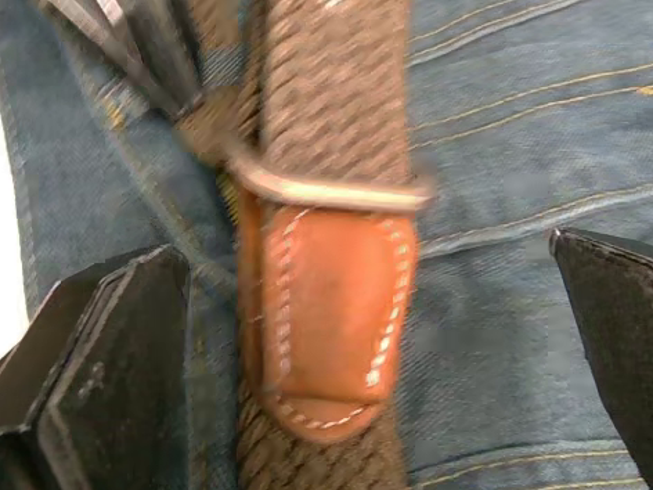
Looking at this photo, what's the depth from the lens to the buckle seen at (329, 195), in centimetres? 10.3 centimetres, roughly.
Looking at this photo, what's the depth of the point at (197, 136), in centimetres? 14.3 centimetres, roughly.
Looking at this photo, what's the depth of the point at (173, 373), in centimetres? 8.7 centimetres, roughly.
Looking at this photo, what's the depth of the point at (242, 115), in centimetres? 11.9 centimetres, roughly.
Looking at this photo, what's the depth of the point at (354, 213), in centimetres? 10.6 centimetres, roughly.
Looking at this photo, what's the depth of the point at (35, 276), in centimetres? 13.0 centimetres, roughly.
